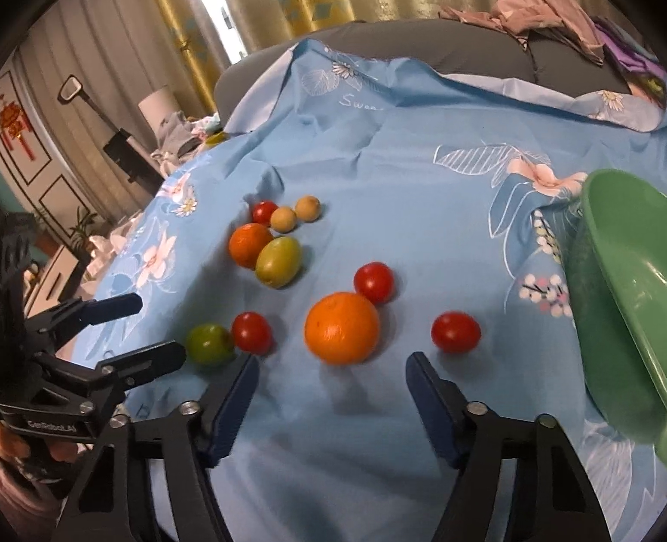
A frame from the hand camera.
Looking through the camera, the spot at (322, 166) is about 0.288 meters away.
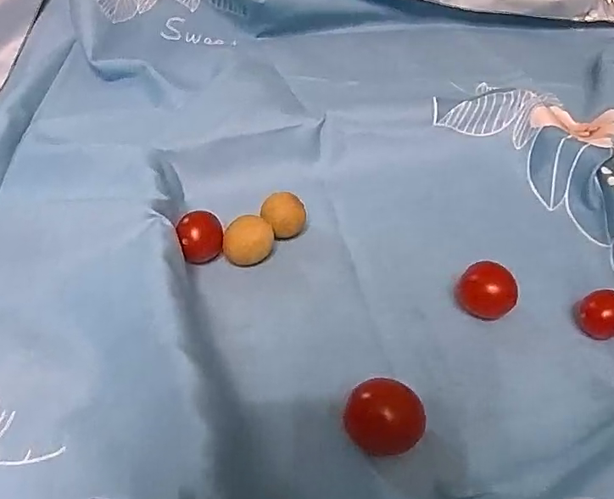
Looking through the camera, the spot at (590, 186) is about 0.311 meters away.
